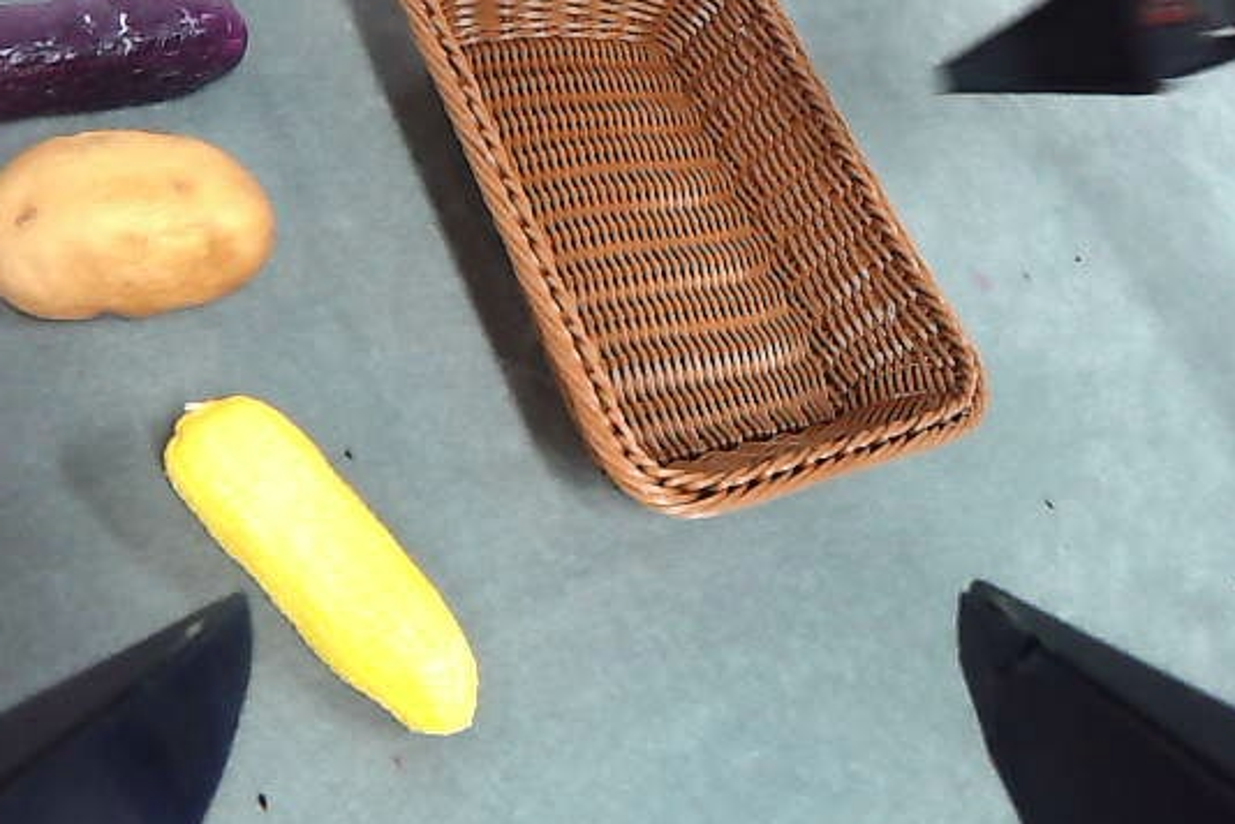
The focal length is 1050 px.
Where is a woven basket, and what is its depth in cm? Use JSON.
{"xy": [778, 484], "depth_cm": 38.3}
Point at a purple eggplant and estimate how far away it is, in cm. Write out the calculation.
Location: (49, 47)
Edge pixels: (39, 3), (54, 113)
Span in the image = √((54 - 39)² + (113 - 3)²) = 111 px
True span ≈ 3.9 cm
Distance = focal length · true span / span in the image = 1050 · 3.9 / 111 = 36.9 cm
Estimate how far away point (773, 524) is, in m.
0.456
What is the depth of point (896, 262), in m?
0.472
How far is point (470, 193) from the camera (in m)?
0.473
